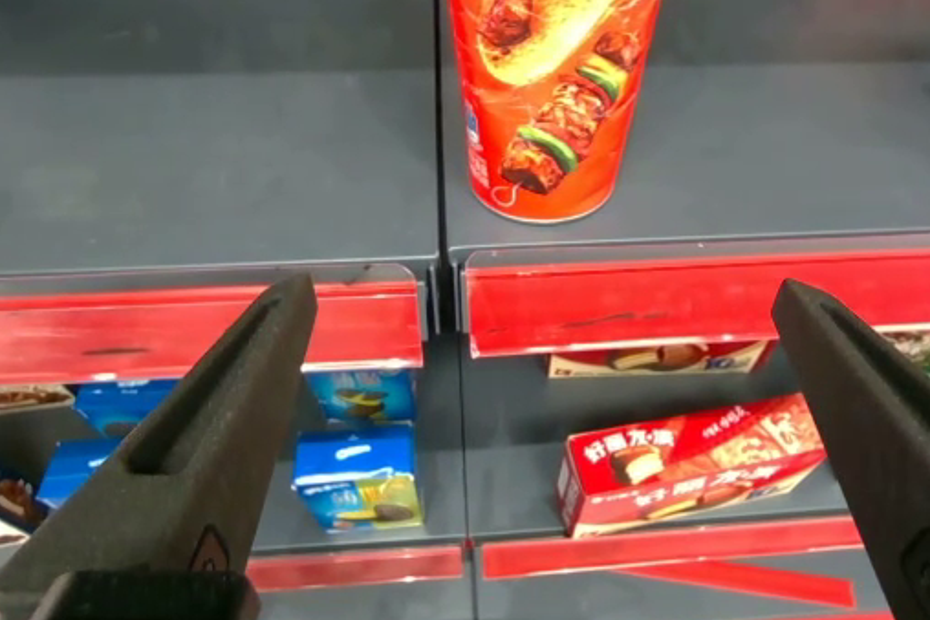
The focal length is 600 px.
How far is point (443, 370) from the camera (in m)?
0.590
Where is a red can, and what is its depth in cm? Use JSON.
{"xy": [551, 39], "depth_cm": 18.3}
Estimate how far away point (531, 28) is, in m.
0.181
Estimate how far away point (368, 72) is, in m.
0.306
